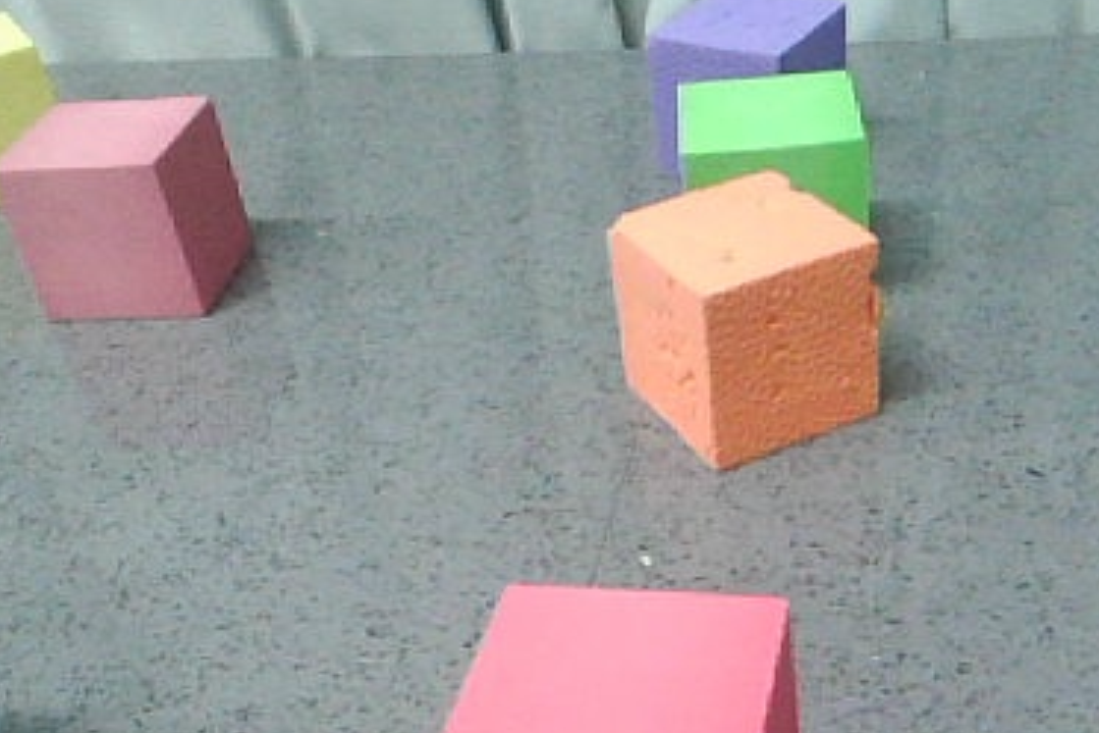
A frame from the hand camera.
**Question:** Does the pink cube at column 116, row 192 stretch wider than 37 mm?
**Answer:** yes

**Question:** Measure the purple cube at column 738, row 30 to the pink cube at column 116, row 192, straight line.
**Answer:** 23.7 cm

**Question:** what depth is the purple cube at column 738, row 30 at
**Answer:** 56.5 cm

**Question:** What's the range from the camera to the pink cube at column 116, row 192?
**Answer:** 50.9 cm

